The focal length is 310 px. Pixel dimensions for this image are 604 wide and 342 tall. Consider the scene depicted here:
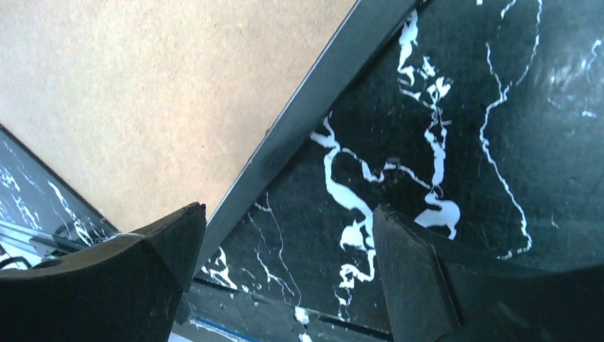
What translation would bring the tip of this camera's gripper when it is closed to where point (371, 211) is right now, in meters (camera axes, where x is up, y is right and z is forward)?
(-0.002, 0.043, 0.010)

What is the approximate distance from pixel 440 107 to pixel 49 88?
0.843ft

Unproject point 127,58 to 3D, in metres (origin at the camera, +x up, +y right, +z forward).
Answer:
(0.064, -0.096, 0.168)

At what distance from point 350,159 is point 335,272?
8.4cm

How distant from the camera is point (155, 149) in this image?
0.198 meters

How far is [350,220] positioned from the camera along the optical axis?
0.169 meters

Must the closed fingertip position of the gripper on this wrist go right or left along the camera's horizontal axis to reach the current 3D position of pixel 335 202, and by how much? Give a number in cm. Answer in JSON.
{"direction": "right", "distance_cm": 2.6}

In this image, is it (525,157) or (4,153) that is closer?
(525,157)

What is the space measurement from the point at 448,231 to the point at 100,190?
270 millimetres

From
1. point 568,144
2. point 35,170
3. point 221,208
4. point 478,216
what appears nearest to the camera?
point 568,144

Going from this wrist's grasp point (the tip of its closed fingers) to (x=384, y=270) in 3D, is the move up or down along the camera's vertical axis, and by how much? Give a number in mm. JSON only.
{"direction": "down", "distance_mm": 22}

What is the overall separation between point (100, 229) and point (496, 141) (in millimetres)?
374

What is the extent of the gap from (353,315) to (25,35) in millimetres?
285

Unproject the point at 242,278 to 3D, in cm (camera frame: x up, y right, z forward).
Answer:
(-8.5, -4.9, 25.1)

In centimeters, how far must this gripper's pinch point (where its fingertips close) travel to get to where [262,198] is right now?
4.6

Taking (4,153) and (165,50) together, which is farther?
(4,153)

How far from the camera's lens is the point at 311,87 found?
13.2 centimetres

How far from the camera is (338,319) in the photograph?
8.67 inches

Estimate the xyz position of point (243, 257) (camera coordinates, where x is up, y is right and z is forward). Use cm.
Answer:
(-6.3, -4.4, 23.4)

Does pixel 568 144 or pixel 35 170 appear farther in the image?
pixel 35 170

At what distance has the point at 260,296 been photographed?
0.831ft

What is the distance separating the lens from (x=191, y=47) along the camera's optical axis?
146mm

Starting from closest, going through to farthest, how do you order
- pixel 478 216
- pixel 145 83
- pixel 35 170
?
1. pixel 478 216
2. pixel 145 83
3. pixel 35 170

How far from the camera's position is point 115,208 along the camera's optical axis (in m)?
0.266

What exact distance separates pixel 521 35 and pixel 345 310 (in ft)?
0.601

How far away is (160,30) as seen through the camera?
149 millimetres

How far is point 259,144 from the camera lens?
158 millimetres
